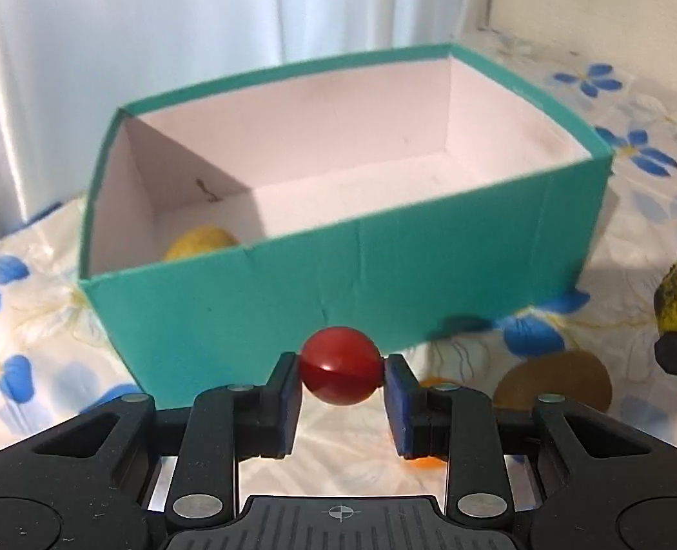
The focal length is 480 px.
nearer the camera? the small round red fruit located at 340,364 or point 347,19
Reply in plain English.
That's the small round red fruit located at 340,364.
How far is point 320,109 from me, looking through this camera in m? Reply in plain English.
Maybe 0.382 m.
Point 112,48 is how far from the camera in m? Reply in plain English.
Roughly 0.365 m from the viewpoint.
